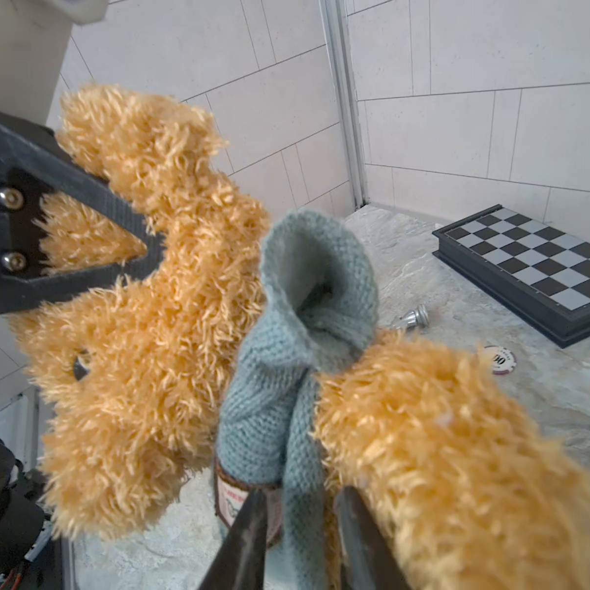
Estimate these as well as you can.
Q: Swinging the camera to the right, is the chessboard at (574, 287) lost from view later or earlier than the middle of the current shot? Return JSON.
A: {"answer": "later"}
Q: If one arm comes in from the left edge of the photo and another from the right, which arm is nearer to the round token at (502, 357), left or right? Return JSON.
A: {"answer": "right"}
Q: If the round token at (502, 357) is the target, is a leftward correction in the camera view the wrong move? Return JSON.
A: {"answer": "yes"}
